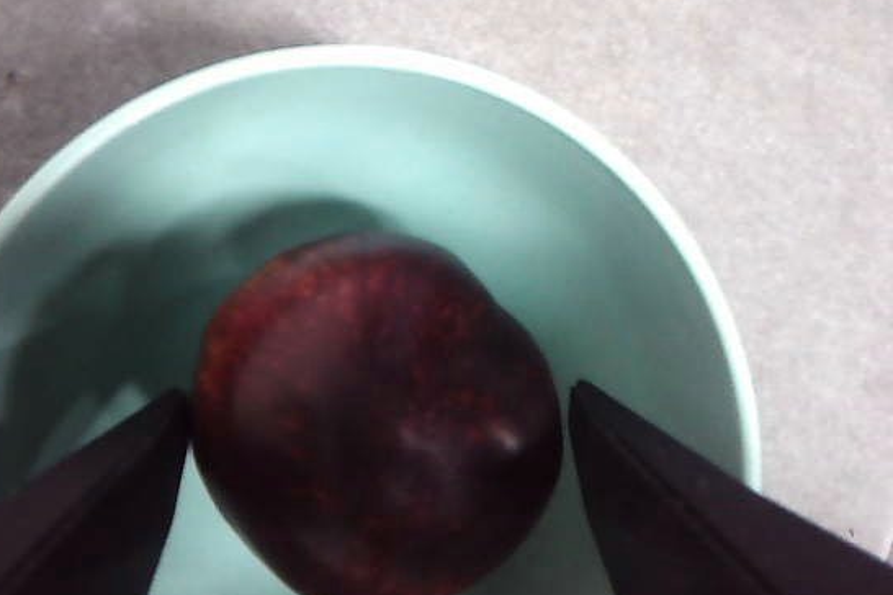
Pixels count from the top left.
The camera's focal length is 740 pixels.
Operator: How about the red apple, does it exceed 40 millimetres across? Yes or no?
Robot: Yes.
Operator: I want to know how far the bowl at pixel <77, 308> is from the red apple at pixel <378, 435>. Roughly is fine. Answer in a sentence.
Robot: A straight line from the bowl at pixel <77, 308> to the red apple at pixel <378, 435> would be 62 millimetres long.
